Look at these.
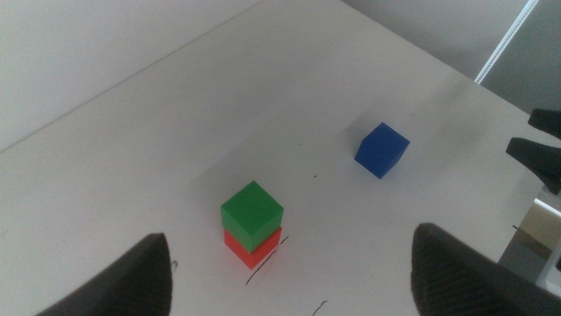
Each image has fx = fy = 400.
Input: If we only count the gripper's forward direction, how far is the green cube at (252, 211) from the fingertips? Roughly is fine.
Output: 0.28m.
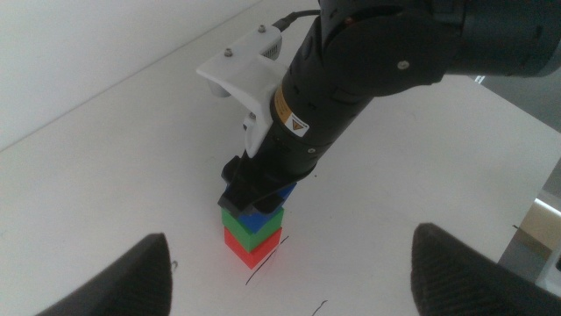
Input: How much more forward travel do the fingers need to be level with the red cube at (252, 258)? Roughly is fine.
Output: 0.30m.
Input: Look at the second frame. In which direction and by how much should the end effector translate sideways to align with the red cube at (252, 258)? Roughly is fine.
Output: 0.04m left.
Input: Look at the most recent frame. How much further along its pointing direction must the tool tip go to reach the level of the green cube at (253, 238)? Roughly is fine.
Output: 0.27m.
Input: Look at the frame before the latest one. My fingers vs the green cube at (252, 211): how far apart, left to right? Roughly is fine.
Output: 0.03m left.
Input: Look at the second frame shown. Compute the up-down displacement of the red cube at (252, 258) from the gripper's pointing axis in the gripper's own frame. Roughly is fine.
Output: 0.22m down.
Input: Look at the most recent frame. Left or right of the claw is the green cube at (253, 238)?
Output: Left.
